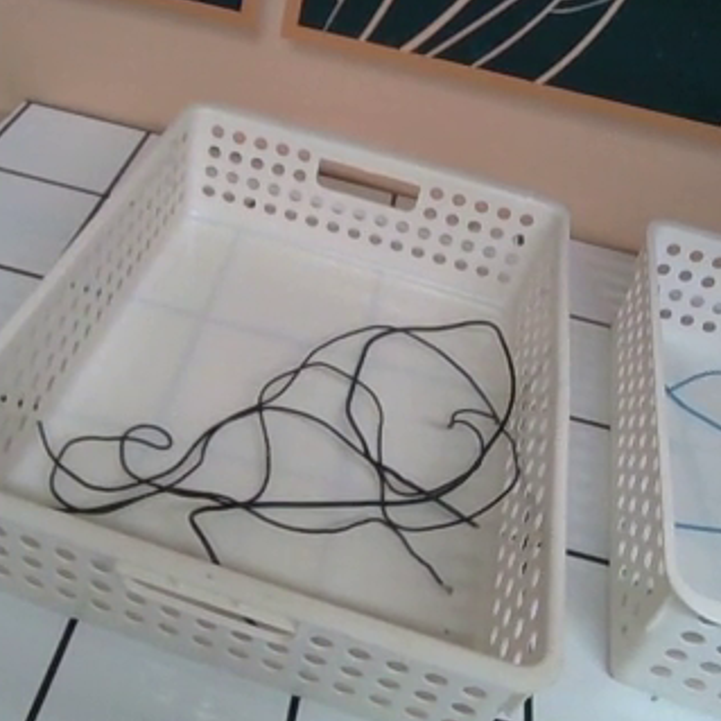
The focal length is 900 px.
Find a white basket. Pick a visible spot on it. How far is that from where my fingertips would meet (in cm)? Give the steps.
Where the fingertips would meet: at (300, 606), depth ≈ 9.4 cm
White basket: at (233, 252), depth ≈ 59.6 cm
Forward = object depth - fingertip depth = 59.6 - 9.4 = 50.2 cm
Right of the fingertips ≈ -3.7 cm
Down from the fingertips ≈ -5.3 cm
Total distance = sqrt(forward^2 + right^2 + down^2) = sqrt(50.2^2 + (-3.7)^2 + (-5.3)^2) = 50.6 cm
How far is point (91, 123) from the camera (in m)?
0.703
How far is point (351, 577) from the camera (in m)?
0.416
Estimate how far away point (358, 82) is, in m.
0.653
